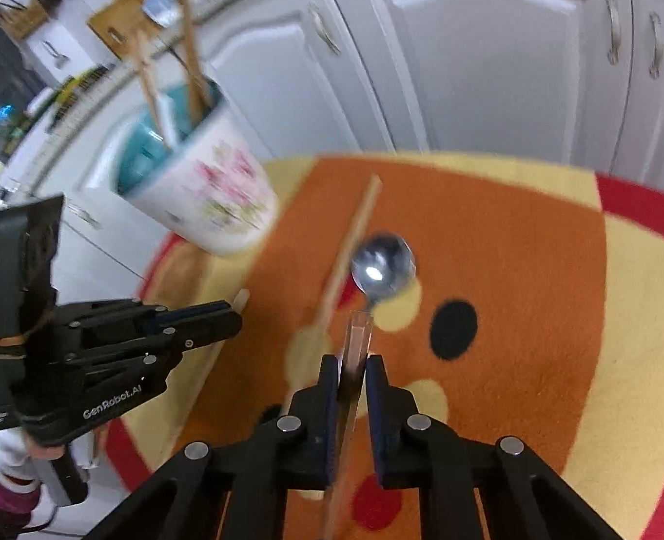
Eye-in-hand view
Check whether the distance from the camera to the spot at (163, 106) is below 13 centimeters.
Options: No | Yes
No
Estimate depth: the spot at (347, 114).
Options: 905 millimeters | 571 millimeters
571 millimeters
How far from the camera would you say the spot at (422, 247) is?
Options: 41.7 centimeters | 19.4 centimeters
19.4 centimeters
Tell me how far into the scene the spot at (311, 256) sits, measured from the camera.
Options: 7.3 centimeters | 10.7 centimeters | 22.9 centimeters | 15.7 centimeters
22.9 centimeters
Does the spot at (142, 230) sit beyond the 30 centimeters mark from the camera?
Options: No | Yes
Yes
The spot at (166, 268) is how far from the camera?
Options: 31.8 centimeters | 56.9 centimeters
31.8 centimeters
